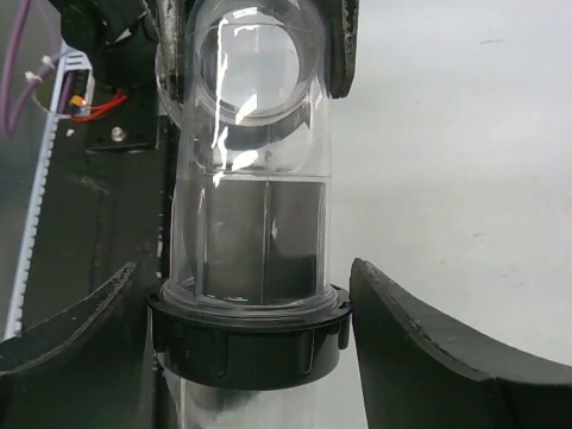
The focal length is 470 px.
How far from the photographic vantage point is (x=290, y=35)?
142 mm

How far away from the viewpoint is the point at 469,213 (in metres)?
0.420

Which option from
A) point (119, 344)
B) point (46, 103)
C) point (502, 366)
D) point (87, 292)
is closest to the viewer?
point (502, 366)

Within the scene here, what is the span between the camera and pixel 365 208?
16.65 inches

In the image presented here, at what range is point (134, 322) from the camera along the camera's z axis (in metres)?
0.117

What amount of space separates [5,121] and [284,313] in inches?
18.53

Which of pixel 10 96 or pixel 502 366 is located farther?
pixel 10 96

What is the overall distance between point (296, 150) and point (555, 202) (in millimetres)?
369

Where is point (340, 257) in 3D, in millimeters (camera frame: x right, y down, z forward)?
(45, 35, 403)

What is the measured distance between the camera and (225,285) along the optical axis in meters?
0.132

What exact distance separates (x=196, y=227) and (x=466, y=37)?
1.587 feet

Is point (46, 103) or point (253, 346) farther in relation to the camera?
point (46, 103)

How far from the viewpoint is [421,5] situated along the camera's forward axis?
54.6 cm

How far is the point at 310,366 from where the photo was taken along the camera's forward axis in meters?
0.125

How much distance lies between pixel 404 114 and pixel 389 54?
0.273 ft

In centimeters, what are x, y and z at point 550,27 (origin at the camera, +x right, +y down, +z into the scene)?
(28.6, -20.3, 52.7)

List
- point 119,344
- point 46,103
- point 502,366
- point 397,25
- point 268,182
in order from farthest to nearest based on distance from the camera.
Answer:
point 397,25 → point 46,103 → point 268,182 → point 119,344 → point 502,366

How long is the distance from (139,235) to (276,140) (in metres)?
0.303

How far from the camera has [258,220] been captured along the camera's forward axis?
5.23 inches

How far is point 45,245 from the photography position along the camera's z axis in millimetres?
406

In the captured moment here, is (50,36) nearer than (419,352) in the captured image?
No

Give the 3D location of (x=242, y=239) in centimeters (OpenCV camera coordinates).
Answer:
(-1.3, 0.7, 13.3)

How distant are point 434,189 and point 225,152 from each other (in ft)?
1.089
